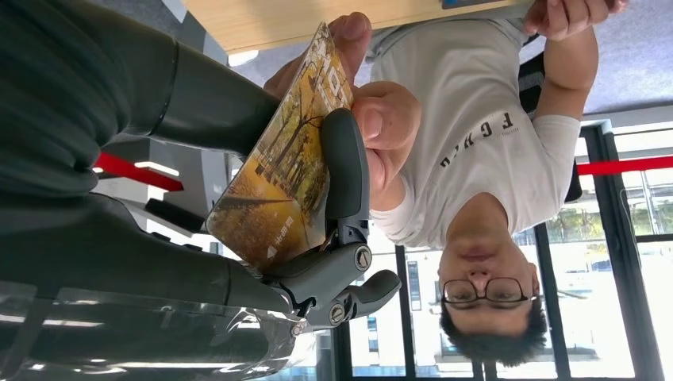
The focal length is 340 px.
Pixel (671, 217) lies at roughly 284 centimetres from the camera.
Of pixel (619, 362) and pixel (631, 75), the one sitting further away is pixel (619, 362).
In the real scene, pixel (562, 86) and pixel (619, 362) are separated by 309 centimetres, point to point.
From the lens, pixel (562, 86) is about 77 centimetres away.
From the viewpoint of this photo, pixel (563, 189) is 78 centimetres away.
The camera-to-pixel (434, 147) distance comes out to 77 centimetres.
